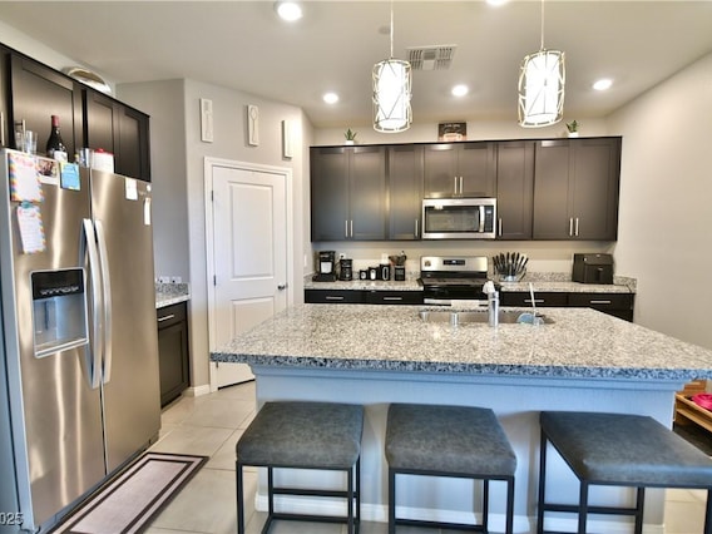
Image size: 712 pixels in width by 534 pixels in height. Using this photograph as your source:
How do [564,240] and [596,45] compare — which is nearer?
[596,45]

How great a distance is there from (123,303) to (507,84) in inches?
132

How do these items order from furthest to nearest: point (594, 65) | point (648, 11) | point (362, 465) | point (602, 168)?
point (602, 168), point (594, 65), point (648, 11), point (362, 465)

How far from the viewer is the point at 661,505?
5.32 feet

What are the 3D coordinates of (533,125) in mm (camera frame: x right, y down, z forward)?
(803, -638, 1682)

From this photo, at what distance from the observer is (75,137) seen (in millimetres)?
2423

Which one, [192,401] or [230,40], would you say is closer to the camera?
[230,40]

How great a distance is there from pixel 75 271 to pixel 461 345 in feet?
6.13

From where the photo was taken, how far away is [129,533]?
174 cm

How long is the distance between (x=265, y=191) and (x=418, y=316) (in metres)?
2.13

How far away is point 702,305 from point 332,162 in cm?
343

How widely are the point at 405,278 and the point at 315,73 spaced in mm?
2300

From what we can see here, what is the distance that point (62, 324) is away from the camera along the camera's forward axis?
6.00ft

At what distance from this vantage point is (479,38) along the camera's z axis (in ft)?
8.07

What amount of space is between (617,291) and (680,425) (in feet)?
4.16

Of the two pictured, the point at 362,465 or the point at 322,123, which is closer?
the point at 362,465

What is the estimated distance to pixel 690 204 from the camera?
2.85 meters

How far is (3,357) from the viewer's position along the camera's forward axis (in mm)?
1550

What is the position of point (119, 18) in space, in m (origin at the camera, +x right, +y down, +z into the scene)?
(-1.44, -1.51, 2.24)

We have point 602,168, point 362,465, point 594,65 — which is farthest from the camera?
point 602,168

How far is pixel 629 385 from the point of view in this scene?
1567 millimetres

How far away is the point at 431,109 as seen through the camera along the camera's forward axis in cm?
380

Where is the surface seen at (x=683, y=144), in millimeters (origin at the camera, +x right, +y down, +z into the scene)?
(2557, -954, 2909)
